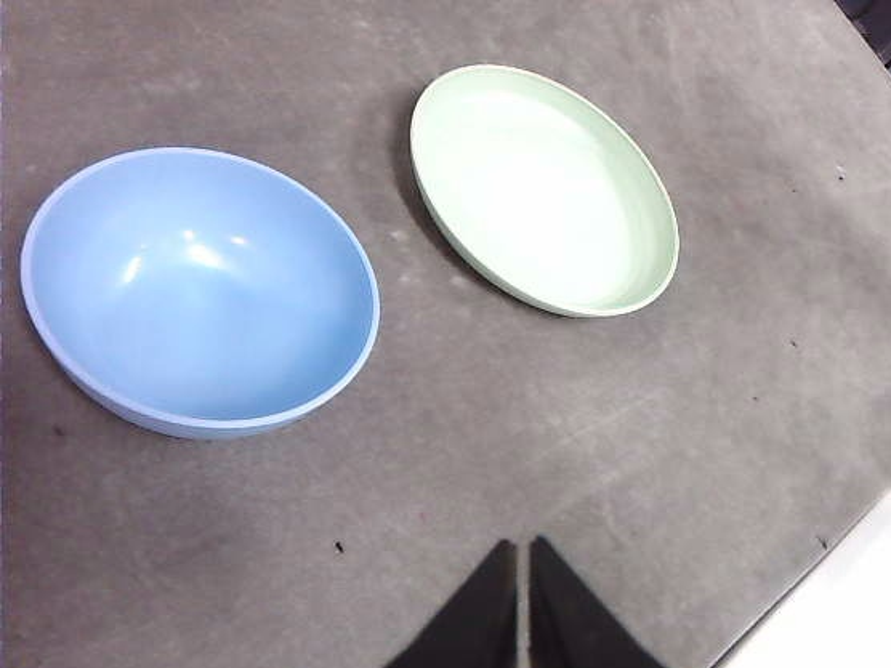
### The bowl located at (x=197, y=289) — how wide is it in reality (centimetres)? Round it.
13

